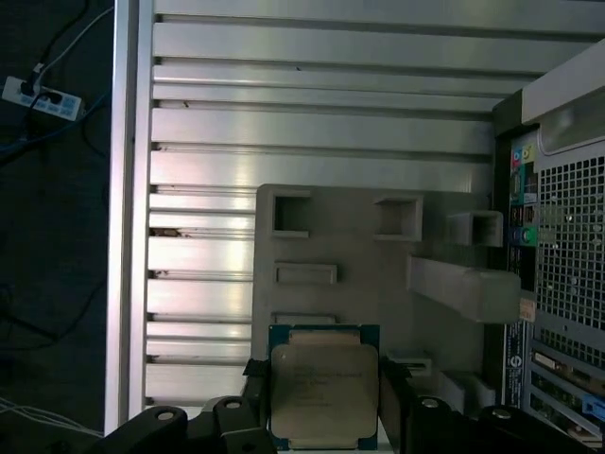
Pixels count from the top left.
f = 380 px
The scene depth at the silvery-grey square cpu at pixel column 323, row 391 is 0.142 m.
Out of the spot at column 435, row 365 and the spot at column 62, row 370, closest to the camera is the spot at column 435, row 365.
Relative to the camera, the spot at column 21, row 19 sits at a depth of 1.139 m.
From the look of it, the spot at column 92, row 179 is 1.141 m from the camera.
The spot at column 467, row 366 lies at roughly 0.349 m from the camera.
The range from the camera to the spot at column 470, row 29 is 0.351 m.
The z-distance from the camera to the spot at column 248, row 314 is 0.348 m.
